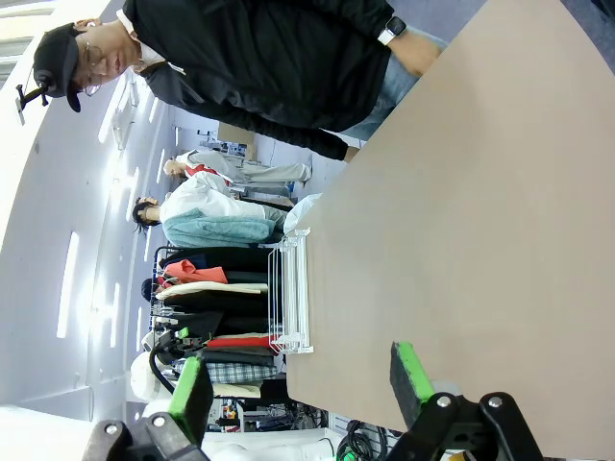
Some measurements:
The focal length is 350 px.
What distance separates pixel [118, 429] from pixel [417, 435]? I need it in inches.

3.3

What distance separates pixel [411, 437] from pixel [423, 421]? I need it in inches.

0.3

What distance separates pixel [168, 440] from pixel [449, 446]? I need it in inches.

3.2

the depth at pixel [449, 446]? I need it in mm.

87

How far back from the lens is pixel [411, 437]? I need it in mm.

81

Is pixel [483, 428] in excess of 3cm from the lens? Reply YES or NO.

YES.

